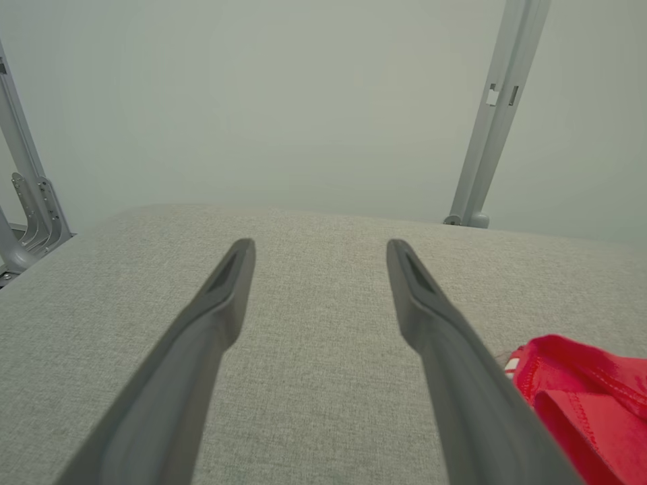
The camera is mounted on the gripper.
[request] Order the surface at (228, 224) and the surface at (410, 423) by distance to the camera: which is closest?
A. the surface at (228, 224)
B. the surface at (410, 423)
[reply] B. the surface at (410, 423)
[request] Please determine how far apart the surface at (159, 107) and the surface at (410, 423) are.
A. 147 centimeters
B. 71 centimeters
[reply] B. 71 centimeters
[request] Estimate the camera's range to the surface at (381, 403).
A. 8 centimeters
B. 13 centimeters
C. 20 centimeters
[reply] C. 20 centimeters
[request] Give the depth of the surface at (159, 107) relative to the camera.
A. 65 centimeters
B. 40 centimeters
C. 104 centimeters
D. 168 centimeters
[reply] A. 65 centimeters
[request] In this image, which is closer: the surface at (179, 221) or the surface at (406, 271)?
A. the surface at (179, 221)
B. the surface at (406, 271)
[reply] B. the surface at (406, 271)
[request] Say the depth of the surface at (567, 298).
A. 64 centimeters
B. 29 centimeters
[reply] B. 29 centimeters
